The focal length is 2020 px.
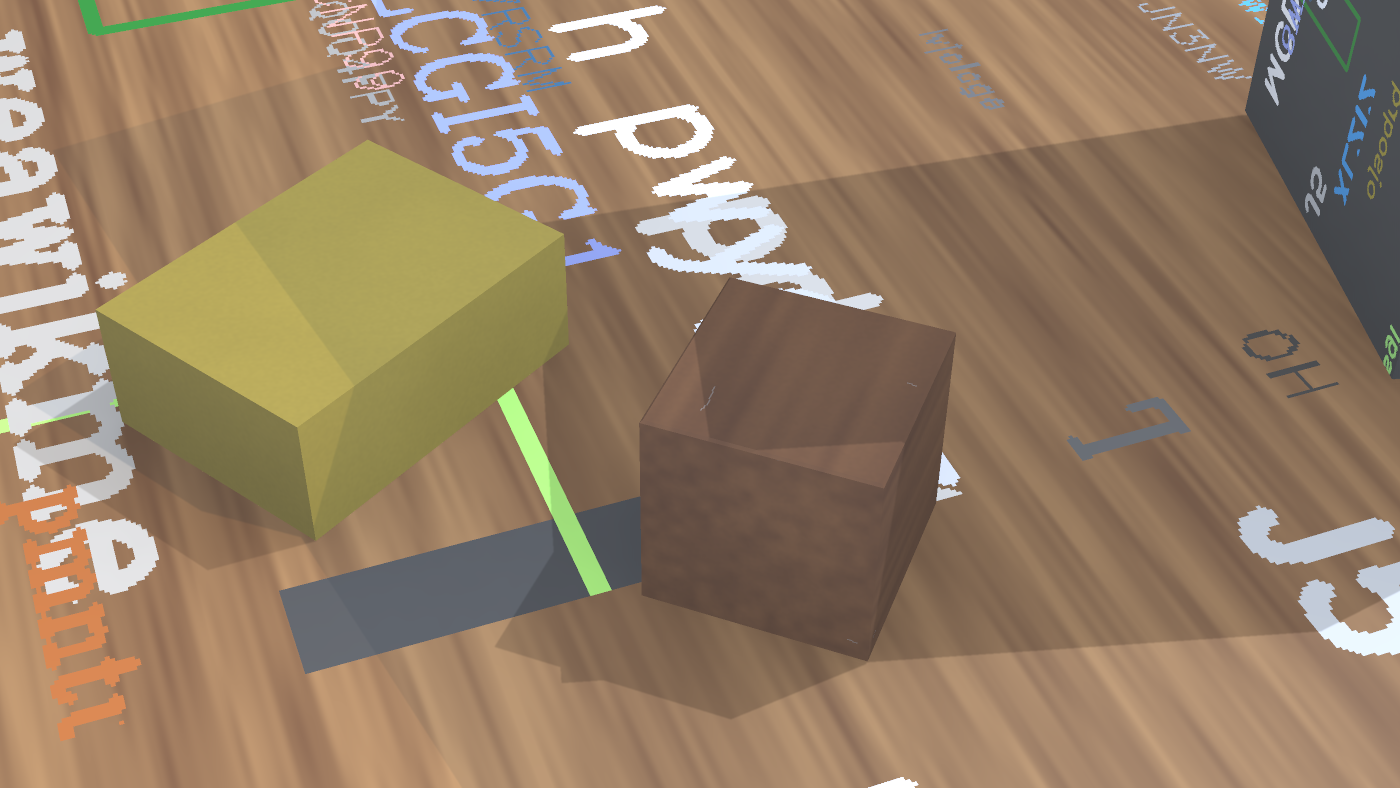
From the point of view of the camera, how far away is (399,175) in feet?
0.973

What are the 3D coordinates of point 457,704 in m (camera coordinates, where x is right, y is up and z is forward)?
(-0.030, -0.038, 0.247)

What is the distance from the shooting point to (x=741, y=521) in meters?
0.245

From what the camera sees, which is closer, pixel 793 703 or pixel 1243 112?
pixel 793 703

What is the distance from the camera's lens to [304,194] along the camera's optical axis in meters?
0.293

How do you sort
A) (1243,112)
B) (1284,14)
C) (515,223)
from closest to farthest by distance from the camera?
(515,223) < (1284,14) < (1243,112)

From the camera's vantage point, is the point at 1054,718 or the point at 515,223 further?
the point at 515,223

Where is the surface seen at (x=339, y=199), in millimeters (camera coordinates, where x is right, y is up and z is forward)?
(-52, 28, 292)

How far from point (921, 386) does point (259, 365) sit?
0.086 metres

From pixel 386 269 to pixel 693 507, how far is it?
0.204 feet

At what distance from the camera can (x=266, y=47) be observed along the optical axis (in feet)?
1.187

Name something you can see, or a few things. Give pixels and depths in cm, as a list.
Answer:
- block (337, 333): 26.9 cm

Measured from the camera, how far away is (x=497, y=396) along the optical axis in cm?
28.9

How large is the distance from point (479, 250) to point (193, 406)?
0.147ft

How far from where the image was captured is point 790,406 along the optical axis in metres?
0.243

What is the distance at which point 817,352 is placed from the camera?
0.251 meters

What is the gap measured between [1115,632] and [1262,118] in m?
0.120

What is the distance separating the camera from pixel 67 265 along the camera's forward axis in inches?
12.32
